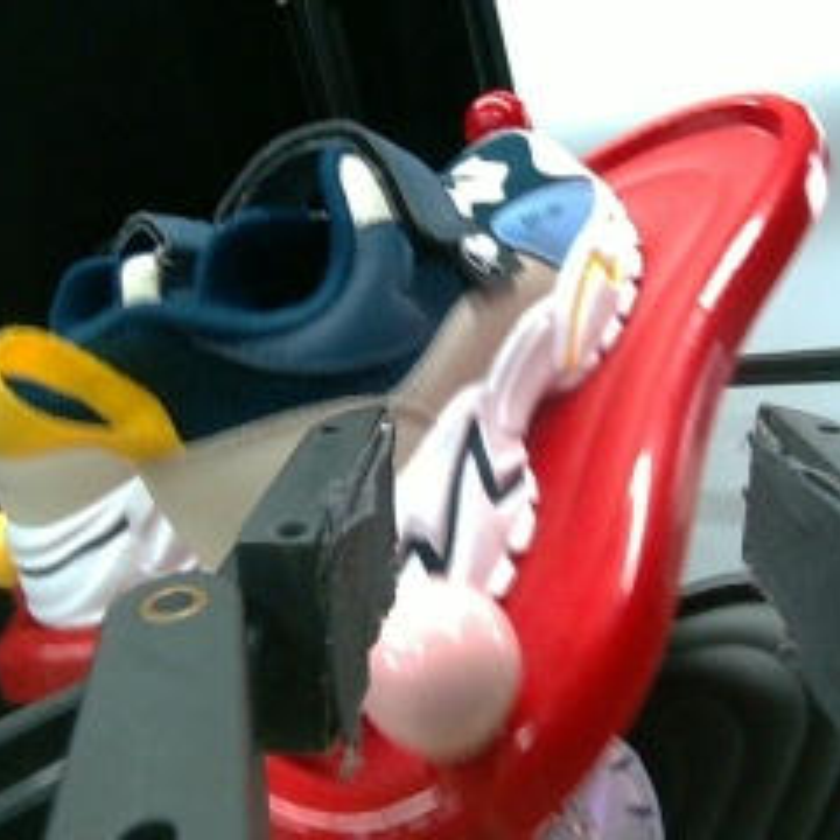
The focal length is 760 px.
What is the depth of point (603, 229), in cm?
23.3
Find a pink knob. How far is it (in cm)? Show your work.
Location: (442, 673)
Edge pixels: (412, 750), (479, 592)
Apparent size = sqrt((479 - 412)**2 + (750 - 592)**2) = 172 px
Real size ~ 3.0 cm
Depth = focal length * real size / apparent size = 760 * 3.0 / 172 = 13.3 cm
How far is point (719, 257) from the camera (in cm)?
23.1
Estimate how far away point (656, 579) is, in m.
0.162
